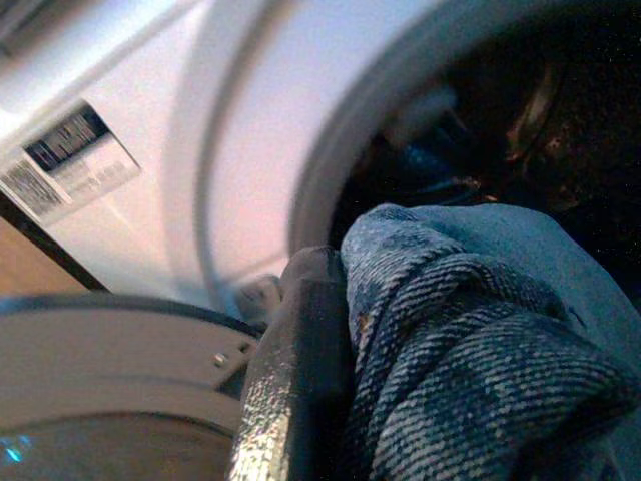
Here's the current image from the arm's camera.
Where along the depth axis is pixel (205, 108), counting from the camera?
0.213 m

depth of pixel (189, 414)
0.263 m

Can you tell how far pixel (266, 157) is from the camera?
0.235 m

